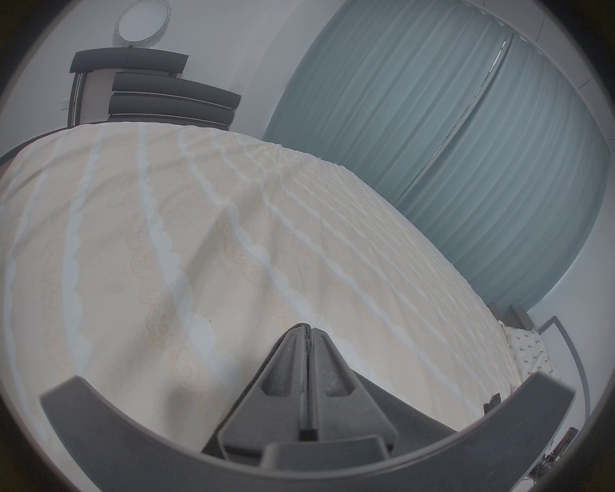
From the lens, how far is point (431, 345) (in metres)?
0.184

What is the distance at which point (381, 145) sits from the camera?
46.24 inches

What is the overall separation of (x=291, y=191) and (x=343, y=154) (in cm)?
134.6

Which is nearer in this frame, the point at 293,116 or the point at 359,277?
the point at 359,277

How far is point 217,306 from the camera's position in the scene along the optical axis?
0.332ft

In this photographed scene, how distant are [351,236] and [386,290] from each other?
0.373 feet

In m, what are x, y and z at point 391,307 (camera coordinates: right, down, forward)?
(0.113, 0.082, 0.200)

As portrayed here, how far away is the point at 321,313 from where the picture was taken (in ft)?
0.465

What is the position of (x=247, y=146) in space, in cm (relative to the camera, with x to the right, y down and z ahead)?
(-15.0, -25.4, 37.0)

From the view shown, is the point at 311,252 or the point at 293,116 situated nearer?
the point at 311,252

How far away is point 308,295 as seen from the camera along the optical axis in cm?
15.0

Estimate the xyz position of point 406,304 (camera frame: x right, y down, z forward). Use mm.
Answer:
(153, 90, 225)

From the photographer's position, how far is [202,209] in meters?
0.158

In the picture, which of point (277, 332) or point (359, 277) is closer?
point (277, 332)

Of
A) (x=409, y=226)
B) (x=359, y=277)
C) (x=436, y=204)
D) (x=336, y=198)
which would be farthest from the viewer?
(x=436, y=204)

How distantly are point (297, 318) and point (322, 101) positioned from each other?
1.892 meters

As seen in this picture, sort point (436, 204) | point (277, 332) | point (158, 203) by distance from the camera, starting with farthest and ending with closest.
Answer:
point (436, 204), point (158, 203), point (277, 332)

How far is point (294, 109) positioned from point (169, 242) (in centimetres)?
199.7

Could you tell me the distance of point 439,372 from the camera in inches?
5.91

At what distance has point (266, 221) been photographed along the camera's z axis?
19.6 centimetres

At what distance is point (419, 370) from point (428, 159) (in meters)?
1.426

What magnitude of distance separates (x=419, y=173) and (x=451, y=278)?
91.7 centimetres

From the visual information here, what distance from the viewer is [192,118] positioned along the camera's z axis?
3.576ft
